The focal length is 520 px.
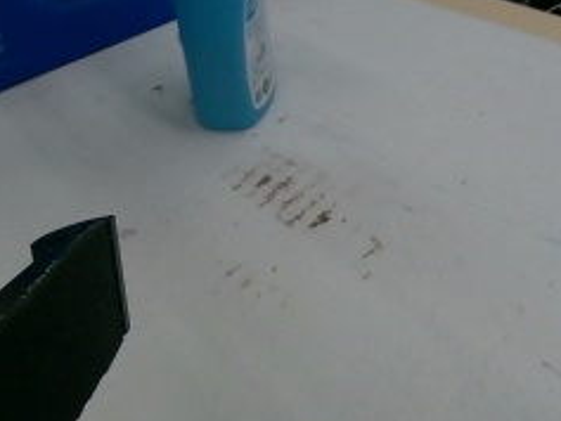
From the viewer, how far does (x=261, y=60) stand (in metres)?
0.317

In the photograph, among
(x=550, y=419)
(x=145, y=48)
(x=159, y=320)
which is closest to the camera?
(x=550, y=419)

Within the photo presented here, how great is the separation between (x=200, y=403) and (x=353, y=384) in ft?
0.203

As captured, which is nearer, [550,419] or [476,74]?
[550,419]

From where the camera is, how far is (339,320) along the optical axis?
0.749ft

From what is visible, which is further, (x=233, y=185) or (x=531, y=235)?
(x=233, y=185)

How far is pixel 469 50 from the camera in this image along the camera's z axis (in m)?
0.388

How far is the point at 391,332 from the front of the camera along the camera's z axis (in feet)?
0.728

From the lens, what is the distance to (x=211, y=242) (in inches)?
10.51

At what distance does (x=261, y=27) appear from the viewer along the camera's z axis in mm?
308

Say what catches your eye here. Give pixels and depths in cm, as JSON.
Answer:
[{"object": "bottle", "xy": [218, 20], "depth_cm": 28.1}]

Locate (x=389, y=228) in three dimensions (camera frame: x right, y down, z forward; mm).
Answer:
(57, 9, 265)

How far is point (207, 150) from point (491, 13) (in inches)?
12.31

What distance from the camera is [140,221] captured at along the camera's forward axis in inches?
11.11

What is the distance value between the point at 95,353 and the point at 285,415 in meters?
0.132

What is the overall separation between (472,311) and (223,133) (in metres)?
0.188

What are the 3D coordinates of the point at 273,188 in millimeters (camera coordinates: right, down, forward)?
(-4, -13, 294)

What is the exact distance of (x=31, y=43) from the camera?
0.388m
